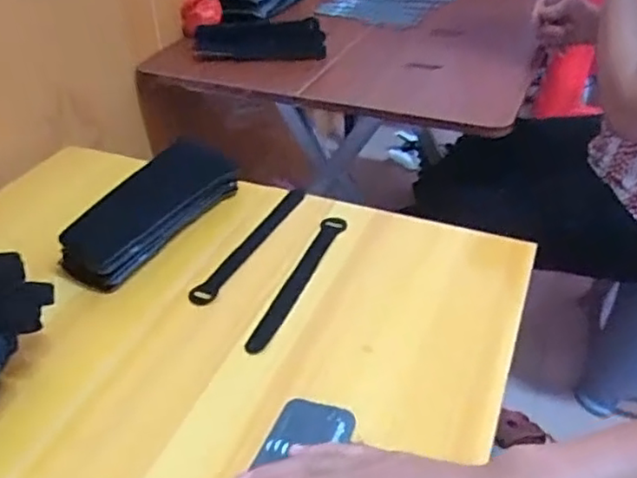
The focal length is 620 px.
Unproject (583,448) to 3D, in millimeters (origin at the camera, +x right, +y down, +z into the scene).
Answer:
(156, 123, 372)

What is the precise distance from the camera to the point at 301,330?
1.724ft

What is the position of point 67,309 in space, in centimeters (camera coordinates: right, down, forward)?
(-22.6, 6.3, 55.3)

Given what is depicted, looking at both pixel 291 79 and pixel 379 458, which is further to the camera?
pixel 291 79

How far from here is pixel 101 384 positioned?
483mm

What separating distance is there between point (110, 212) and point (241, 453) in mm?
286

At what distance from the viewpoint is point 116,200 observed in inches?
24.04

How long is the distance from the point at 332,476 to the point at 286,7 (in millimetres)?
953

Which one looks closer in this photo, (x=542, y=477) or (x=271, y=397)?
(x=542, y=477)

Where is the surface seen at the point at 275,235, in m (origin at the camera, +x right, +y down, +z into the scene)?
(-0.044, -0.004, 0.623)

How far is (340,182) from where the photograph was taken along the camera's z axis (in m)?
1.58

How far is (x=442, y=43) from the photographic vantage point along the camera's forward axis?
3.168ft

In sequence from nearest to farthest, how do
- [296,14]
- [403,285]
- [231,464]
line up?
[231,464]
[403,285]
[296,14]

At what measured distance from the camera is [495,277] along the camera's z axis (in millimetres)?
575

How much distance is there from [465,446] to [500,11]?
2.588 ft

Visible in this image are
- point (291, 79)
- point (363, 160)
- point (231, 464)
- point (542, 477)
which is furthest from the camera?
point (363, 160)

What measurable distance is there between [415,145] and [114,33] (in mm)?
748

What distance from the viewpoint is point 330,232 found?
2.084 feet

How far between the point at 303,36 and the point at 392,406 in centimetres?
64.1

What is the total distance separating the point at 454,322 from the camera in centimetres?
53.3

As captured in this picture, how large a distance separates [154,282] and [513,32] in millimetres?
700

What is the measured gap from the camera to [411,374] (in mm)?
491

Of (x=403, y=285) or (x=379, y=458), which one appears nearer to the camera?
(x=379, y=458)
